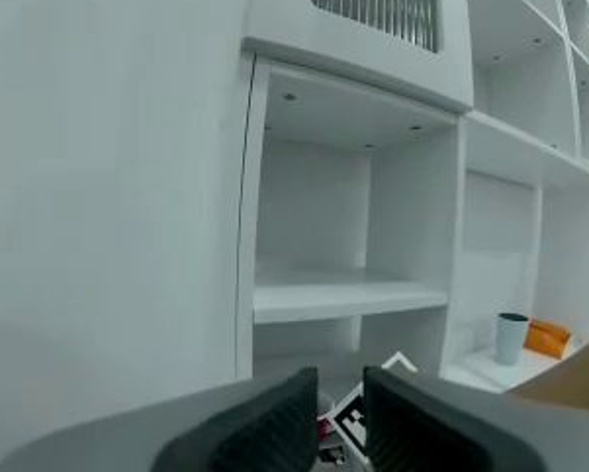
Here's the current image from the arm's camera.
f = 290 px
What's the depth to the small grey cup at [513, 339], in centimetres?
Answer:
About 57.7 cm
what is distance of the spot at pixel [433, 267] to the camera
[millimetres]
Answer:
About 383 mm
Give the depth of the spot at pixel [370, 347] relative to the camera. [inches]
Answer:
About 21.1 in
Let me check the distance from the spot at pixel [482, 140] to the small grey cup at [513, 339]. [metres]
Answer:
About 0.493 m
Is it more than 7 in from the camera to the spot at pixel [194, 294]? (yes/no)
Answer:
Yes
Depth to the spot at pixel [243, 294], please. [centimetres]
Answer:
About 27.1 cm
